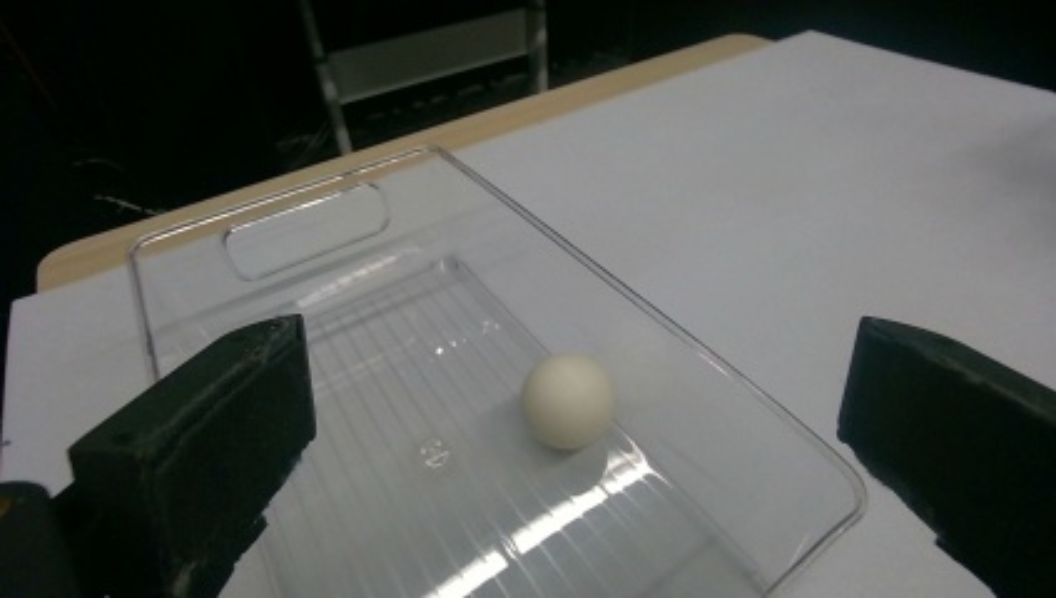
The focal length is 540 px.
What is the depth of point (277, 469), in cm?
7.3
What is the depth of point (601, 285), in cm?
21.8
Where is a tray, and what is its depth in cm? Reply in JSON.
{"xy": [429, 504], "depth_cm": 22.7}
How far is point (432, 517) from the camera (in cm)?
22.3
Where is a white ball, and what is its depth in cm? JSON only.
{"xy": [566, 392], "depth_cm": 22.1}
